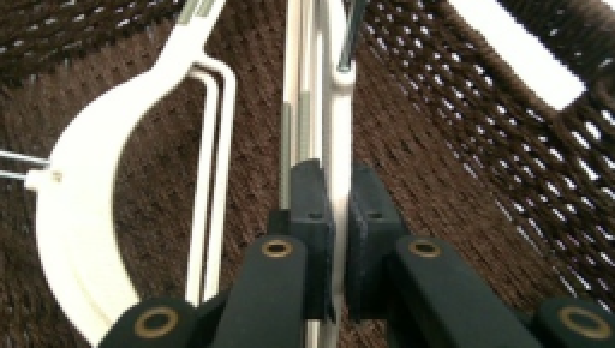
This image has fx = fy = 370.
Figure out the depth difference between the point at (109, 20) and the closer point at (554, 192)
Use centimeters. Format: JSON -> {"estimate_cm": 5.7}
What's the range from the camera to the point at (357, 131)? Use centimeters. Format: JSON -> {"estimate_cm": 24.6}
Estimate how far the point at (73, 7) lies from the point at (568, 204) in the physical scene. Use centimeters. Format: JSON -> {"estimate_cm": 31.1}
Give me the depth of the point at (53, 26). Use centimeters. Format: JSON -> {"estimate_cm": 23.2}
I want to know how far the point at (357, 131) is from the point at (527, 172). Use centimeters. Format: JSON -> {"estimate_cm": 10.0}
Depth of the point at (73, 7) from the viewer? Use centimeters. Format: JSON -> {"estimate_cm": 23.0}
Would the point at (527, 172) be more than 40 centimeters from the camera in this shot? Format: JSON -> {"estimate": false}
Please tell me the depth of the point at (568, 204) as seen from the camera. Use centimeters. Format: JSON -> {"estimate_cm": 18.9}
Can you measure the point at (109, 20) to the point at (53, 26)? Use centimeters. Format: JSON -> {"estimate_cm": 3.5}
